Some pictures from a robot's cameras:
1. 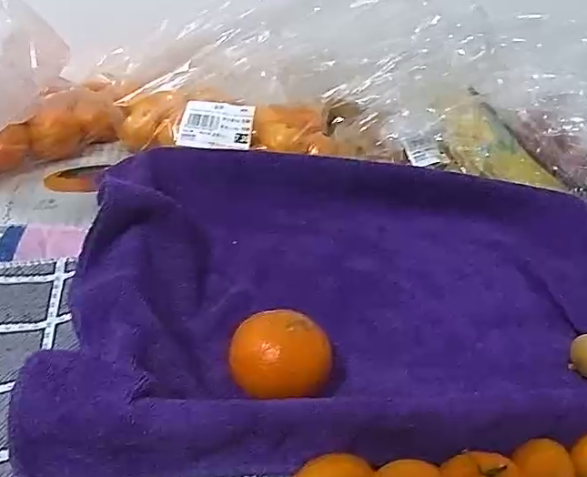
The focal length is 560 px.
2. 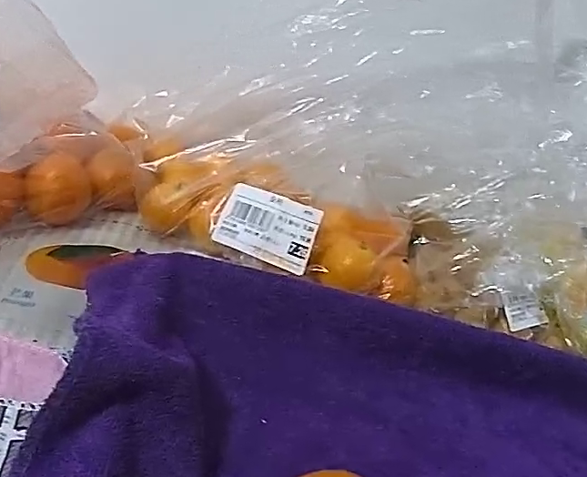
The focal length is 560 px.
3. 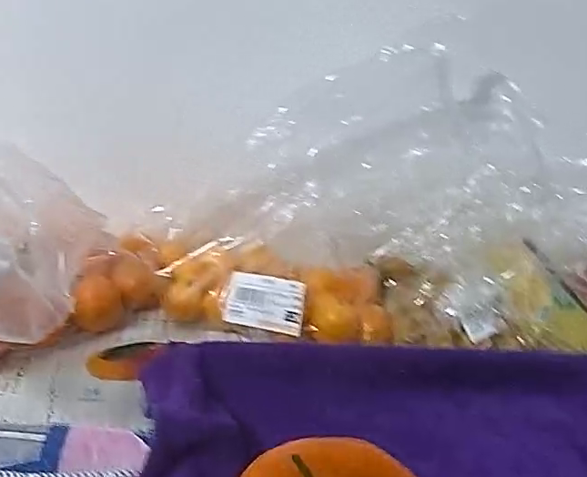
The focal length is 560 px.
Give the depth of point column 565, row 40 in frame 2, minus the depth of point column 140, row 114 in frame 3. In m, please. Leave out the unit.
-0.059

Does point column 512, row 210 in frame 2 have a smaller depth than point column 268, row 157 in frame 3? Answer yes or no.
Yes

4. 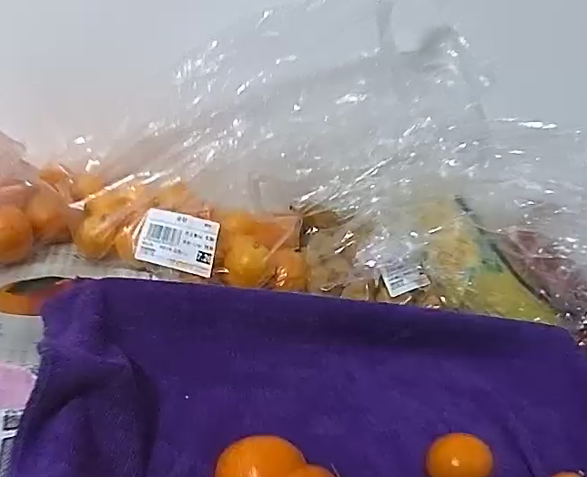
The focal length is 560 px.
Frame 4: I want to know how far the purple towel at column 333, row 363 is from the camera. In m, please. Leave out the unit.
0.333

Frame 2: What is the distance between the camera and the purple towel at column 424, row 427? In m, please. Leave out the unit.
0.239

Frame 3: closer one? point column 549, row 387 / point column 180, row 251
point column 549, row 387

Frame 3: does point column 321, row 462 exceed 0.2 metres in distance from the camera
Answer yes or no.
No

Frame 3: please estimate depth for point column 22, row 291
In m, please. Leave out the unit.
0.264

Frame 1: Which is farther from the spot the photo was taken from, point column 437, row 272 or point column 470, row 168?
point column 470, row 168

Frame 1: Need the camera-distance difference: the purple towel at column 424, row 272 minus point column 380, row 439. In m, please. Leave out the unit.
0.137

